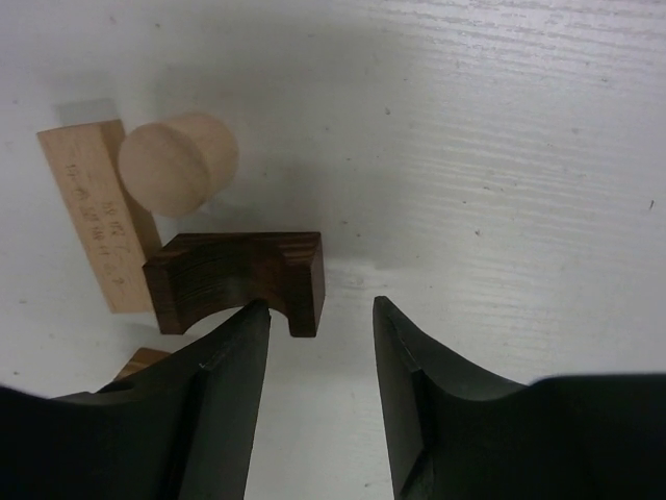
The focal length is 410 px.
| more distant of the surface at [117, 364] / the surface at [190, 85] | The surface at [117, 364]. |
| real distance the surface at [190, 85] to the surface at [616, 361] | 20.2 centimeters. |
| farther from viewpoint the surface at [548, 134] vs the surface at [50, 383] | The surface at [50, 383]. |
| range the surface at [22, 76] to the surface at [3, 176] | 4.3 centimeters. |
